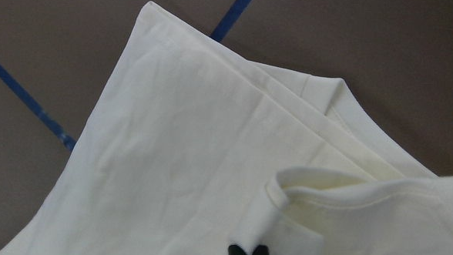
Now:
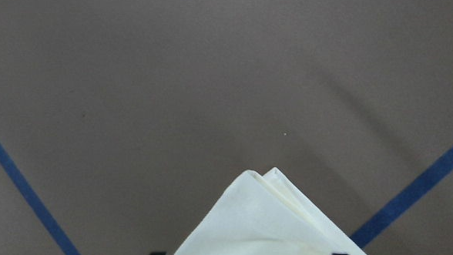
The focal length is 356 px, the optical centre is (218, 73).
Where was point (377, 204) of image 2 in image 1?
[228, 5]
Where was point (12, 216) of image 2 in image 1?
out of view
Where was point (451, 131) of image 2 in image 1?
out of view
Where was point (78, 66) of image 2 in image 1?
out of view
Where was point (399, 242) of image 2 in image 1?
[246, 28]
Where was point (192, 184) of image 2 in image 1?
[101, 25]
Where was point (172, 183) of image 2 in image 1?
[87, 28]
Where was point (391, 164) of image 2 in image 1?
out of view
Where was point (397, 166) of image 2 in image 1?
out of view
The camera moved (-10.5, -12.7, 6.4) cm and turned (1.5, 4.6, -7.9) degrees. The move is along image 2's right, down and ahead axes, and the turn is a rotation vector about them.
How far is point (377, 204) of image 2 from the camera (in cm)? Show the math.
Same point in image 1: (228, 5)
Lens distortion: small
With the camera's turn undone = (228, 5) rotated by (-1.5, -4.6, 7.9) degrees = (208, 15)
Parallax in y = 15 − 204 = -189 px
Pixels from centre = 15 − 73 = -58 px
Depth = (focal length × move down − pixels from centre × move ahead) / parallax = (356 × (-12.7) − (-58) × 6.4) / (-189) = (-4521.2 − (-371.2)) / (-189) = -4150 / (-189) = 22.0 cm
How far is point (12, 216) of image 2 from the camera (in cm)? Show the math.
Same point in image 1: out of view, so can't triangulate
Estimated depth ≈ 27.6 cm
